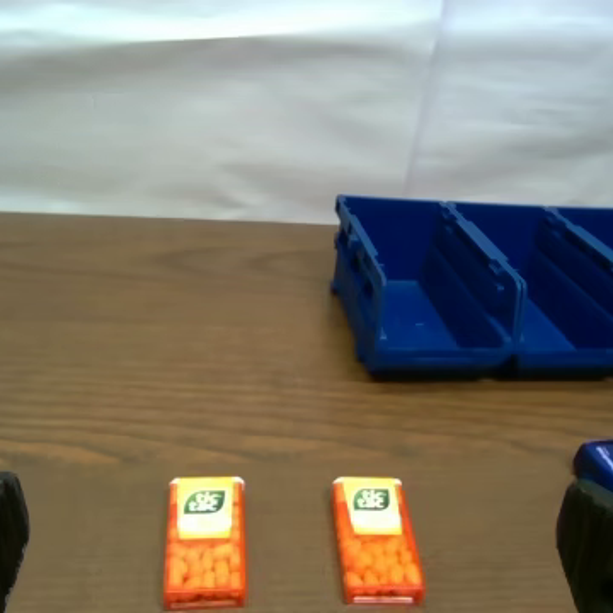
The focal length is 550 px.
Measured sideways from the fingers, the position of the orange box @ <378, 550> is 3.8 centimeters to the right.
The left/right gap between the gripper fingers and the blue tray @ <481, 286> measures 12.6 centimeters to the right.
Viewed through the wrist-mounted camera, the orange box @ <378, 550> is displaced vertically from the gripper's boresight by 14.2 centimeters down.
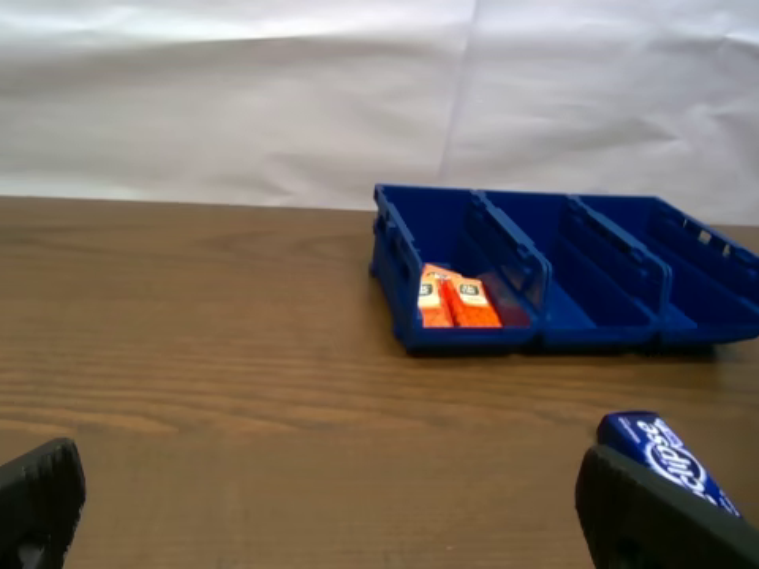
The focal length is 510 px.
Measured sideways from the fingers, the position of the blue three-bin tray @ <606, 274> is 22.3 centimeters to the right.
